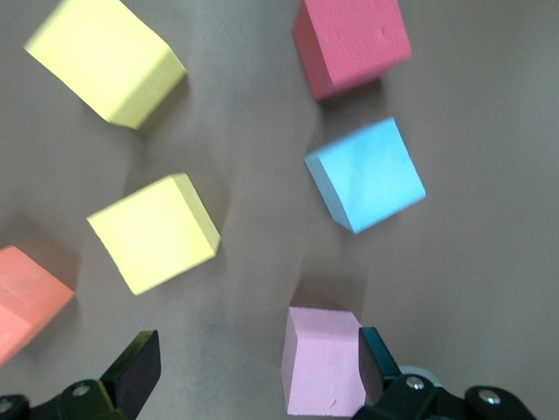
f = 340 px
the red block at (349, 44) depth: 224 millimetres
depth of pixel (435, 395): 99 millimetres
farther from camera (the blue block at (367, 175) vs pixel (306, 189)): Pixel (306, 189)
nearer the camera, pixel (394, 290) or the pink block at (321, 359): The pink block at (321, 359)
pixel (59, 198) farther than pixel (112, 384) by: 160 millimetres
camera depth of pixel (369, 262): 308 millimetres
pixel (223, 216) camera distance: 288 millimetres
